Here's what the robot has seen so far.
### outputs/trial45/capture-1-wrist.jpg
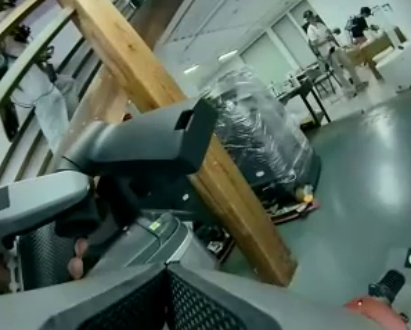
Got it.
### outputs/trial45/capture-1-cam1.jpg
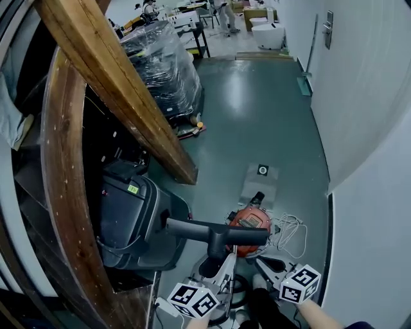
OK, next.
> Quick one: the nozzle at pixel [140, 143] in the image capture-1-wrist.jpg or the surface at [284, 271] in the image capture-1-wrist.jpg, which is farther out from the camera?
the surface at [284, 271] in the image capture-1-wrist.jpg
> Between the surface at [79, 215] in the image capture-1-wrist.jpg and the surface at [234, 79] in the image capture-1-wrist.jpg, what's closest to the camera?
the surface at [79, 215] in the image capture-1-wrist.jpg
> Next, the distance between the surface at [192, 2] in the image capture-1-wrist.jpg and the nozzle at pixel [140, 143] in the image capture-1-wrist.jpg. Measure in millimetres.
3185 mm
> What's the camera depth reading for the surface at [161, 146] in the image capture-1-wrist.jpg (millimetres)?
115 mm
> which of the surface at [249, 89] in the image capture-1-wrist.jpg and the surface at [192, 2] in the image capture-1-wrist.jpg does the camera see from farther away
the surface at [192, 2] in the image capture-1-wrist.jpg
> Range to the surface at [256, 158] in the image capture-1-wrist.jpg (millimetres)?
1337 mm
